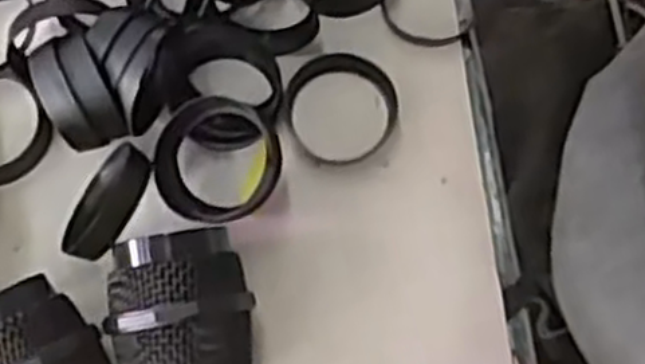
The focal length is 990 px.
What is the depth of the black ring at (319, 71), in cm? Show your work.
Opposite edges: (282, 109), (398, 109)
Physical size: about 4.5 cm
Apparent size = 398 - 282 = 116 px
Distance = focal length * physical size / apparent size = 990 * 4.5 / 116 = 38.4 cm
